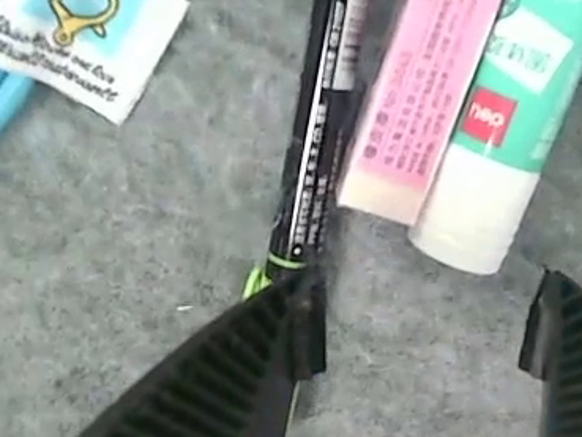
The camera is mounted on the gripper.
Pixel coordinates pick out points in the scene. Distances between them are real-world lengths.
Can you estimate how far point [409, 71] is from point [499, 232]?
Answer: 3 cm
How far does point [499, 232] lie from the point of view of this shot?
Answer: 13 cm
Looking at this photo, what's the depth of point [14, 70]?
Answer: 14 cm
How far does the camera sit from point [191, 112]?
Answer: 14 cm
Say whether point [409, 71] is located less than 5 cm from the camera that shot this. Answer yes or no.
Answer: no
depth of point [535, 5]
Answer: 12 cm
